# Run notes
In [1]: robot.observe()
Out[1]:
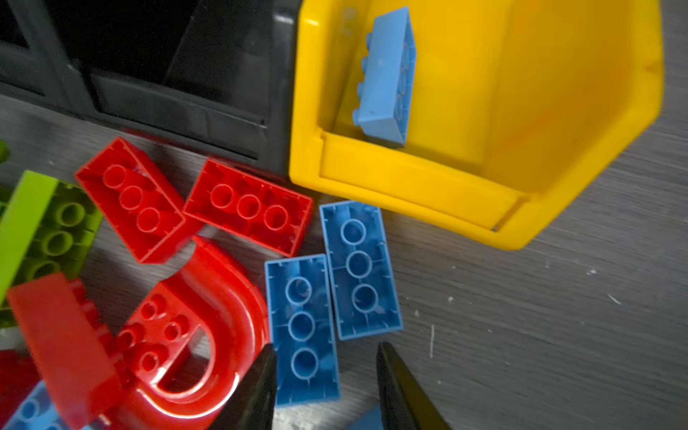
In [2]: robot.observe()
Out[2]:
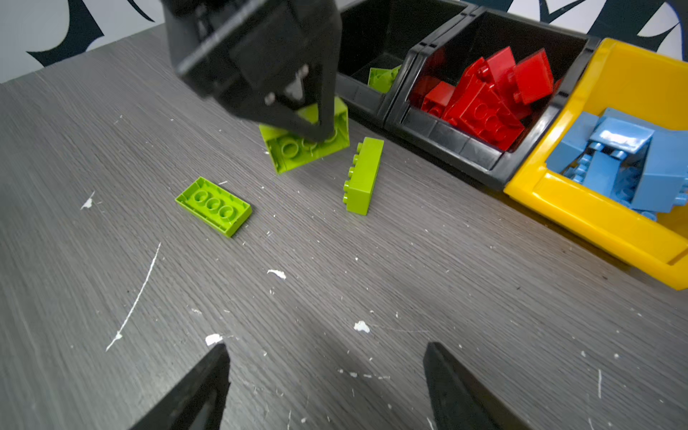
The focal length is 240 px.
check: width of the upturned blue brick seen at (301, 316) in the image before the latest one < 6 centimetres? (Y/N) Y
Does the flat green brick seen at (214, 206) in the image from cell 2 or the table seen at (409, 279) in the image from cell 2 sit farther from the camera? The flat green brick
